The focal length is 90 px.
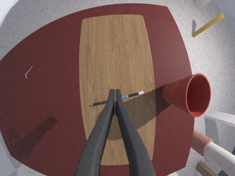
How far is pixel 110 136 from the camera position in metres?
0.236

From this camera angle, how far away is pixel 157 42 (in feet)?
0.782

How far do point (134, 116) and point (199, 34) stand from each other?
6.164 ft

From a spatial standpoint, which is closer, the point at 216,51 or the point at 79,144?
the point at 79,144

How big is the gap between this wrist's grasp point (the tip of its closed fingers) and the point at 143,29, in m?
0.234

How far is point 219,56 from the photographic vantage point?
996 millimetres

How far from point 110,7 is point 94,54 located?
0.190 meters

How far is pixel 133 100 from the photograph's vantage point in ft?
0.777

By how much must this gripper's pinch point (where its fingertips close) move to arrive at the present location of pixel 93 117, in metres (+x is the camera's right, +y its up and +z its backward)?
(-0.062, -0.067, -0.113)

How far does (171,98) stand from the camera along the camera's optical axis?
180mm

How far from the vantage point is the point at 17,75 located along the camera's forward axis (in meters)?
0.236

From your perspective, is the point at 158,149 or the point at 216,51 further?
the point at 216,51

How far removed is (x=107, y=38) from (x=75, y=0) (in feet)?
5.550

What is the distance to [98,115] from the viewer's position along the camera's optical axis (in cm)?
23.6

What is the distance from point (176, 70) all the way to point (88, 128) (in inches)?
11.98

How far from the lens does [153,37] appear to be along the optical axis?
238mm

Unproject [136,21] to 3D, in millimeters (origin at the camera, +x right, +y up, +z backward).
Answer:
(58, 207, -238)

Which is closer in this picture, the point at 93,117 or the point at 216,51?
the point at 93,117

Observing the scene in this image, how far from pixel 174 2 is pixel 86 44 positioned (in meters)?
2.032

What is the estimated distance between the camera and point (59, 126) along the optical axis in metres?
0.236

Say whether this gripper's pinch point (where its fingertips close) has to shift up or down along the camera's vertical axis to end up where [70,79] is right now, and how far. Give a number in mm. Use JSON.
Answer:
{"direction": "up", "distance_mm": 33}

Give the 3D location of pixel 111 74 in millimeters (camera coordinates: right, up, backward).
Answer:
(-15, 35, -237)

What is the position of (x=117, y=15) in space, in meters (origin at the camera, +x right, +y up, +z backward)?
(-0.001, 0.234, -0.238)

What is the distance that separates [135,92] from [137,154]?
0.198 meters

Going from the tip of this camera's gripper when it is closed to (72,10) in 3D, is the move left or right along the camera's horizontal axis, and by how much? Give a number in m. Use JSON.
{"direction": "left", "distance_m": 0.700}
